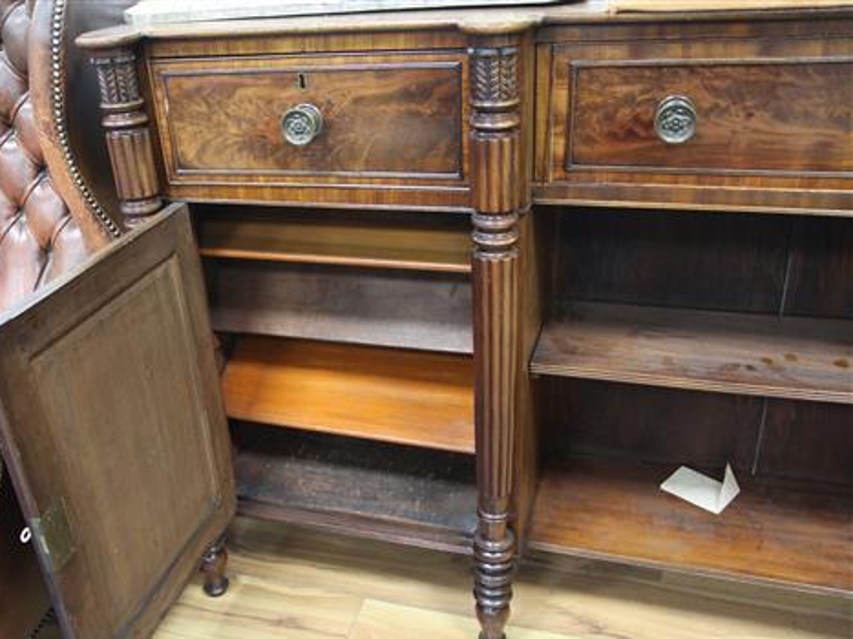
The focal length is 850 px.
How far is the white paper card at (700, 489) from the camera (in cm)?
139.8
